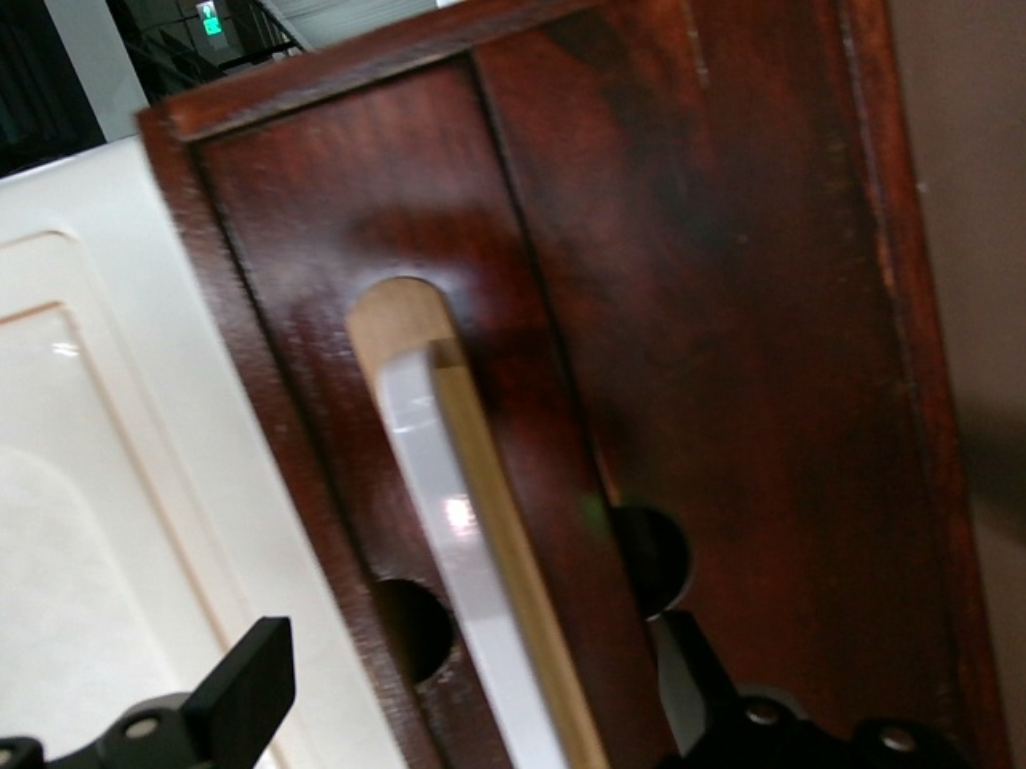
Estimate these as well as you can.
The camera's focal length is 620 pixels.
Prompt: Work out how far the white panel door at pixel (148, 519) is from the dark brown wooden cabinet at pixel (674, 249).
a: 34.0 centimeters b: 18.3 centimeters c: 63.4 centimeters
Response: b: 18.3 centimeters

